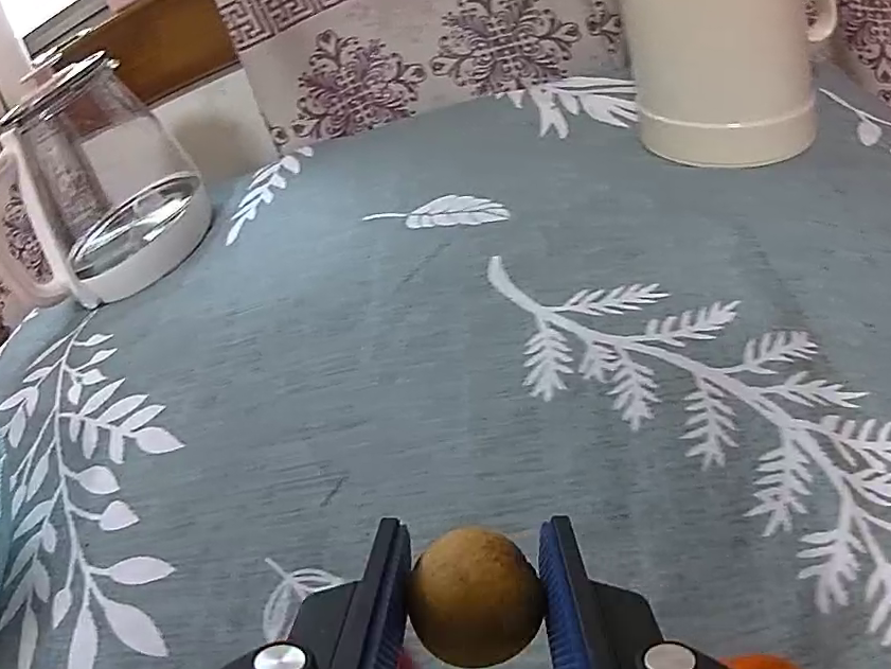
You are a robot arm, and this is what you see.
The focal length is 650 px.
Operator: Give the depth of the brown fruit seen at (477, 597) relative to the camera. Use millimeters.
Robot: approx. 109 mm
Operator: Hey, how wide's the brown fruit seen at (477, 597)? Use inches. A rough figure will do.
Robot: approx. 1 in
